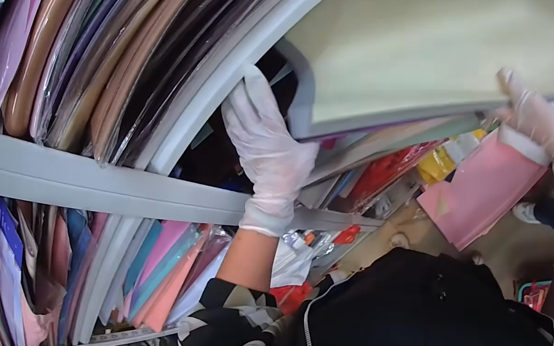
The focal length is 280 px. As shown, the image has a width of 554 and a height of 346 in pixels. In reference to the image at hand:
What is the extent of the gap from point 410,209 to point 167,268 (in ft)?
3.422

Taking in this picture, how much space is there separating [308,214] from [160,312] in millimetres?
501

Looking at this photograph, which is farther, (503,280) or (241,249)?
(503,280)

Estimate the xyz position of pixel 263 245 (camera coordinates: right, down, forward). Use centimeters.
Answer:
(-1.9, 9.1, 35.0)

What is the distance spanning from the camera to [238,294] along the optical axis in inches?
13.11

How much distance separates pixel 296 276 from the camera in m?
0.857

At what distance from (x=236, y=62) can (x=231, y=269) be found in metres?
0.247

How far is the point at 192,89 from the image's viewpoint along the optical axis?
27.6cm

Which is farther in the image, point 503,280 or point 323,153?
point 503,280

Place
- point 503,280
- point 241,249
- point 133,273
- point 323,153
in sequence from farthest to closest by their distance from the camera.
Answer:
point 503,280 → point 133,273 → point 323,153 → point 241,249

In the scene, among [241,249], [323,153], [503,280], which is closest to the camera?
[241,249]

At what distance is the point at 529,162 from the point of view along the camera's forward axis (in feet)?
2.727

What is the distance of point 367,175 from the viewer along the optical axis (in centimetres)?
80.7

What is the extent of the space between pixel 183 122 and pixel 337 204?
24.75 inches

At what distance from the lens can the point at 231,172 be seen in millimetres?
502

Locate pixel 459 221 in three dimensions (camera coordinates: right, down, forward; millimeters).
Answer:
(778, 209, 1017)

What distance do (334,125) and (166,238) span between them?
17.17 inches

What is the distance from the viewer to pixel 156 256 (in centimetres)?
57.4

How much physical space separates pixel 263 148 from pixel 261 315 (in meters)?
0.199

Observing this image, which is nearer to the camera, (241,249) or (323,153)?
(241,249)

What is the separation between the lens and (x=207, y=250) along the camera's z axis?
58.6cm

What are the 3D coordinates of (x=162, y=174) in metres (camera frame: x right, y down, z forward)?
(-0.144, 0.001, 0.334)

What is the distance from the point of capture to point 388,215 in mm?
1198
